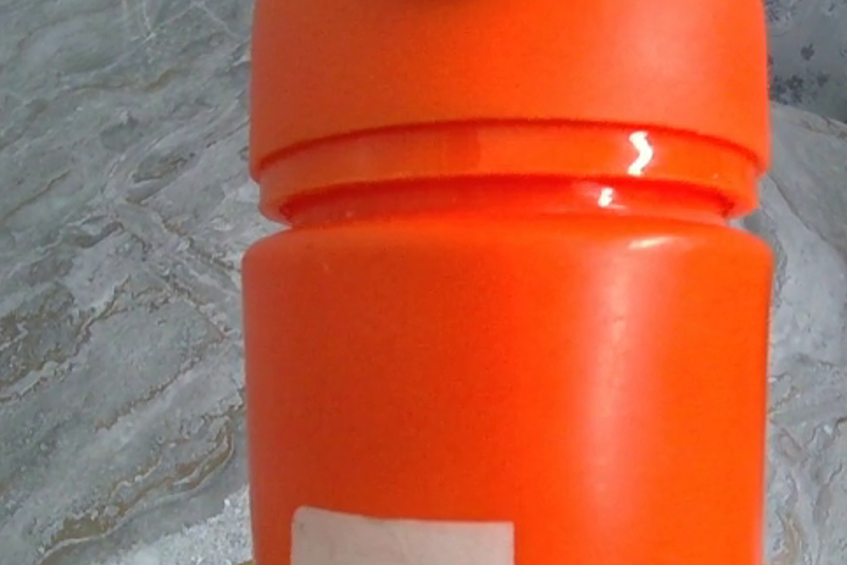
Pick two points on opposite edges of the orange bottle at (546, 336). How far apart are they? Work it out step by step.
Physical span ≈ 4.5 cm
Endpoints: (248, 336), (767, 336)
Span in pixels = 767 - 248 = 519 px
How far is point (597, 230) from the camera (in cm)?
4.9
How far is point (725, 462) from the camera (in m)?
0.056
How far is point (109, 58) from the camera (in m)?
0.465
